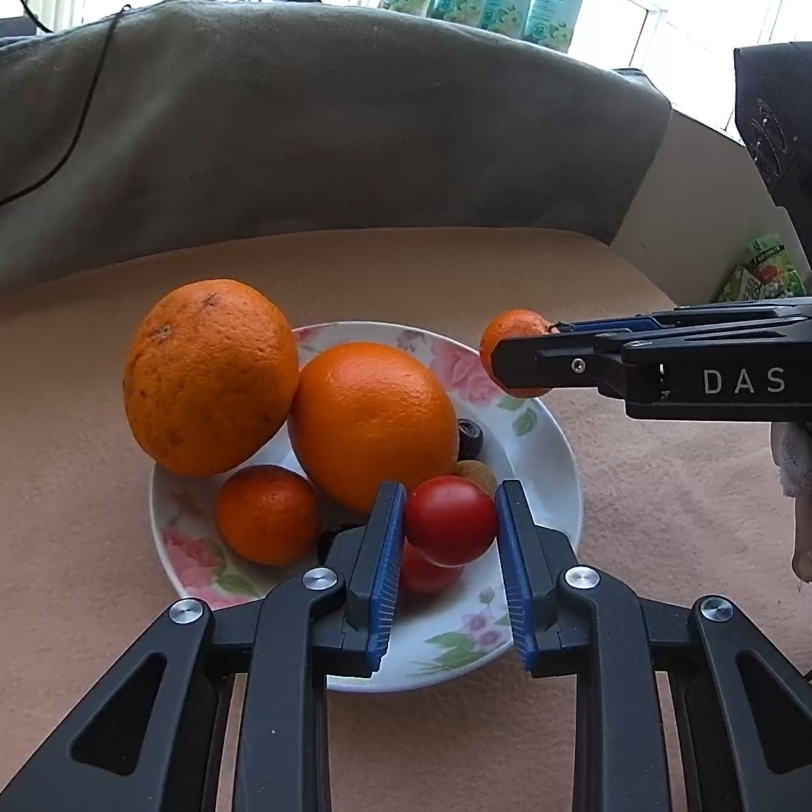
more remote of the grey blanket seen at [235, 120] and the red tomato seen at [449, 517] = the grey blanket
